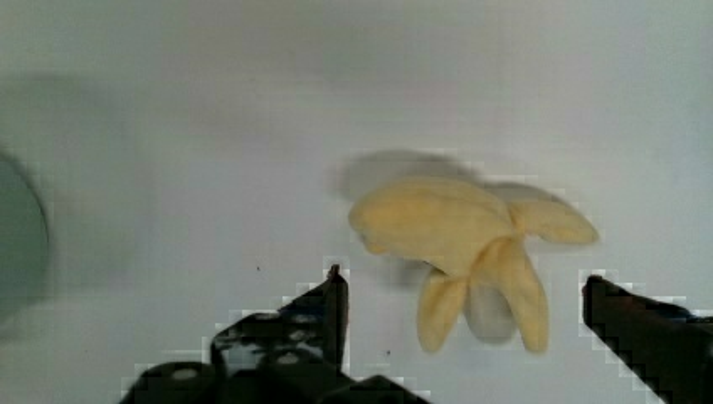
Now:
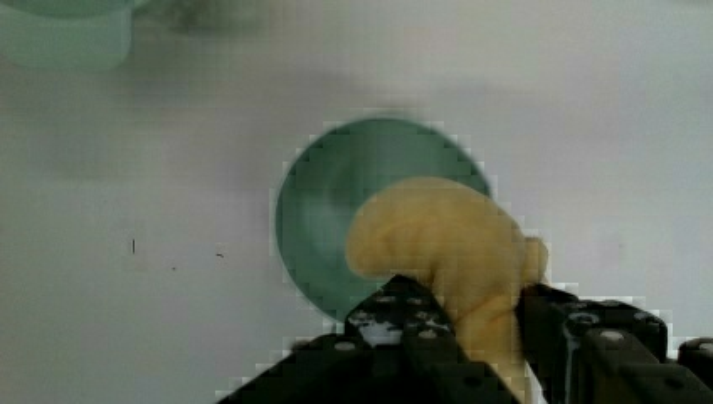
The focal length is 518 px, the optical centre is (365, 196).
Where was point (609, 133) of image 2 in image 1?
out of view
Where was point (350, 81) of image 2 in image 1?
out of view
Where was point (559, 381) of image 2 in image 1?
on the gripper
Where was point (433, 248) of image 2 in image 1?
moved
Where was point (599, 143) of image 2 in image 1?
out of view
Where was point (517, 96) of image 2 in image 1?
out of view
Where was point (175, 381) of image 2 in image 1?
out of view
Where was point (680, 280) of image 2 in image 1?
out of view
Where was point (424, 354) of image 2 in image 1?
on the gripper
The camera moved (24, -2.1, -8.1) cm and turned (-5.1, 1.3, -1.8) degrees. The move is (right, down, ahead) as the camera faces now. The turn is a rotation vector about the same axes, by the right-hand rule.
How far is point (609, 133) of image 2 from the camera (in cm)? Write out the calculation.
Same point in image 1: out of view, so can't triangulate
Depth: about 35.4 cm
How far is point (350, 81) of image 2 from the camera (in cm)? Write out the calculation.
Same point in image 1: out of view, so can't triangulate
Depth: about 35.0 cm
